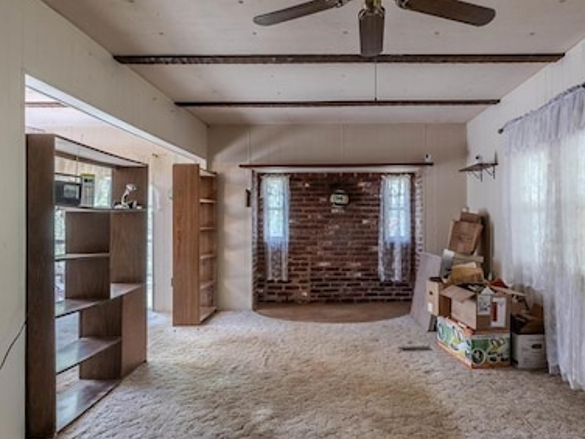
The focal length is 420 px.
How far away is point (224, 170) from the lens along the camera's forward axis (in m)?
5.72

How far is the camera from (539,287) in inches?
125

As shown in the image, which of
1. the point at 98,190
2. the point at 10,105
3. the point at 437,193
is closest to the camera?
the point at 10,105

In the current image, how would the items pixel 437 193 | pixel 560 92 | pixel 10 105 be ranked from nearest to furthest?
1. pixel 10 105
2. pixel 560 92
3. pixel 437 193

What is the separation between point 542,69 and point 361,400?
3.04 meters

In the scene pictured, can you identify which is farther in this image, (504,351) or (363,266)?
(363,266)

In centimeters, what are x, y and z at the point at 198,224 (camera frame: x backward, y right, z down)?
(-498, -104, 7)

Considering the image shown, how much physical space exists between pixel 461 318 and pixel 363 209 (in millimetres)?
2930

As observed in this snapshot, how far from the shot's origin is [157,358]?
3.80 m

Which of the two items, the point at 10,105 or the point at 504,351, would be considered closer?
the point at 10,105

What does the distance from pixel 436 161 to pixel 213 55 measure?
3.30 metres

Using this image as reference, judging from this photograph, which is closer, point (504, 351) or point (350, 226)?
point (504, 351)

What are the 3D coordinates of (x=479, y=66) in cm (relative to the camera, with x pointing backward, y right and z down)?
(-339, 158, -128)

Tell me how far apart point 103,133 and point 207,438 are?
14.6 feet

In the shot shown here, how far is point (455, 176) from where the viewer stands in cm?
539

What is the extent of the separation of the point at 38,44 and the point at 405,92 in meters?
3.04

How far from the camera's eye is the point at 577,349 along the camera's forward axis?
2.65m

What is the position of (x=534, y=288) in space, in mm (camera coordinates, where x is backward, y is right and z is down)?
(-3314, 2038, 582)

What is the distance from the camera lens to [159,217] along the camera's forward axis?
575 centimetres

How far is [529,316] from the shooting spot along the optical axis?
3.26m

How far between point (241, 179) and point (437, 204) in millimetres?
2618

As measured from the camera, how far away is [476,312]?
325cm

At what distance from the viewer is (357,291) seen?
20.3 ft
